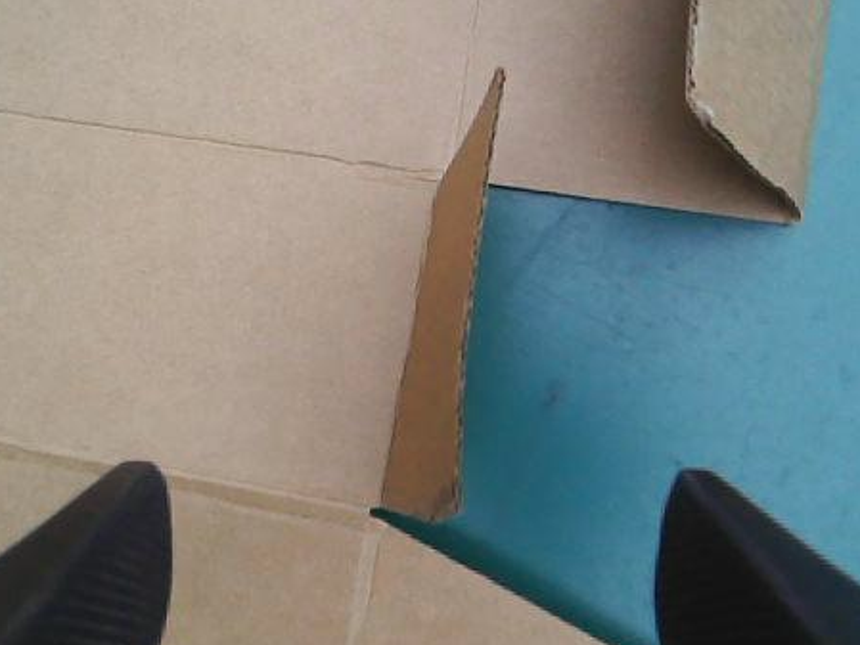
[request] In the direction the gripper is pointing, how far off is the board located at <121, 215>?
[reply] The forward offset of the board located at <121, 215> from the gripper's fingertips along the tool axis is 7.1 inches.
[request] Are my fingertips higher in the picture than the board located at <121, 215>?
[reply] No.
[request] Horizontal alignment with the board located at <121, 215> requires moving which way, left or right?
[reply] Measured against the claw, the board located at <121, 215> lies left.
